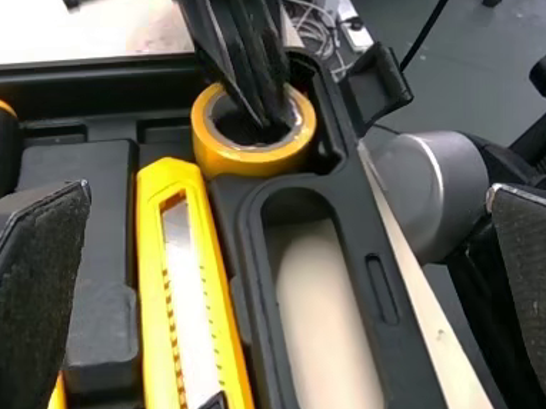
How far is it from the spot at pixel [149, 162] over to the spot at pixel [196, 240] (cm)? Round it. Leave out the unit.
5
how far the spot at pixel [432, 369] from the spot at pixel [308, 125]
Give it in cm. Round it. Leave out the unit.
10
What's the depth of the spot at pixel [153, 77] in this frame (cm)? Round it. Leave out the unit.
23
Determine whether the spot at pixel [432, 369] or the spot at pixel [308, 125] is closer to the camera.
spot at pixel [432, 369]
